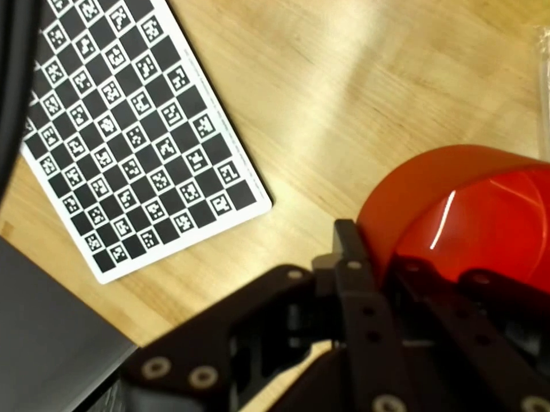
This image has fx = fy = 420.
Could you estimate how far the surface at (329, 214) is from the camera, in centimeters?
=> 31.2 cm.
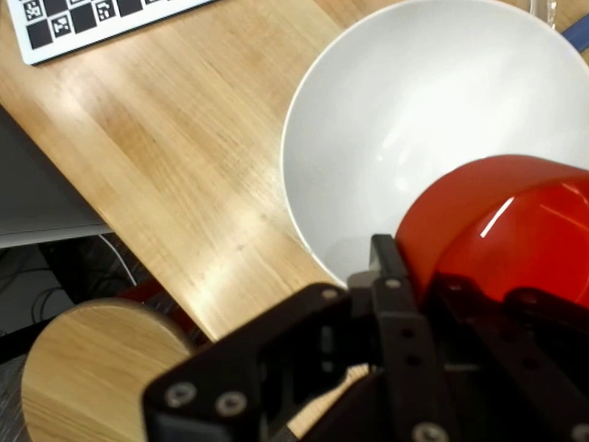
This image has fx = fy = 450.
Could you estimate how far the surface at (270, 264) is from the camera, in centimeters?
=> 34.6 cm.
